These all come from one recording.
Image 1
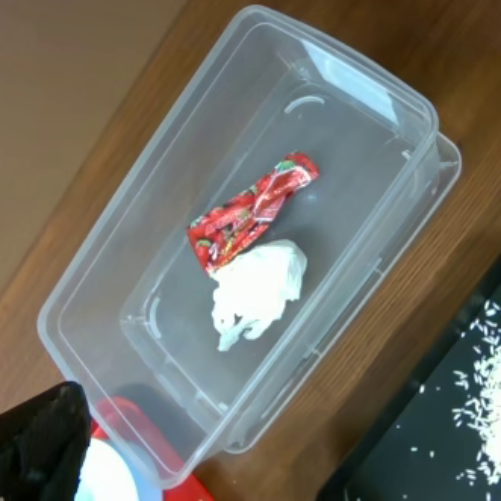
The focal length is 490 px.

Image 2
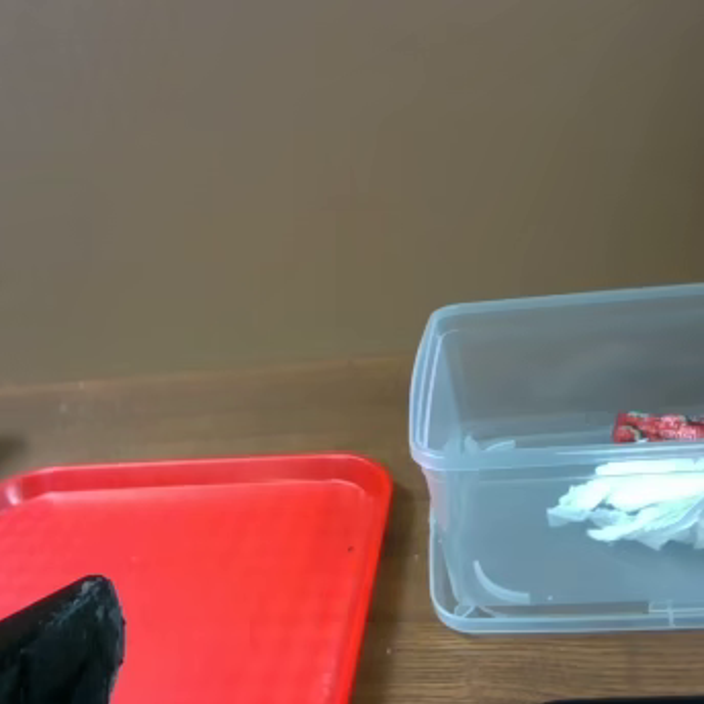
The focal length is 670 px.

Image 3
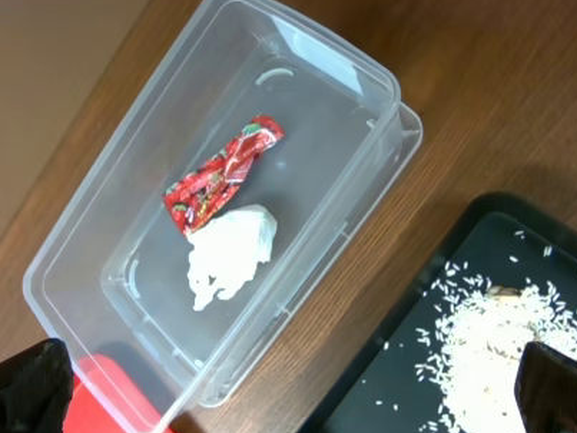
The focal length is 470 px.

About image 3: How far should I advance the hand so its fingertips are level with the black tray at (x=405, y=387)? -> ~19.6 cm
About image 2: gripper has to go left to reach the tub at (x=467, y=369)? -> no
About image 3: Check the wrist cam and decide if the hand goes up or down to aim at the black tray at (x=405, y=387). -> down
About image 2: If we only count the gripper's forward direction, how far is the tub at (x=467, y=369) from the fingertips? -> ~33.6 cm
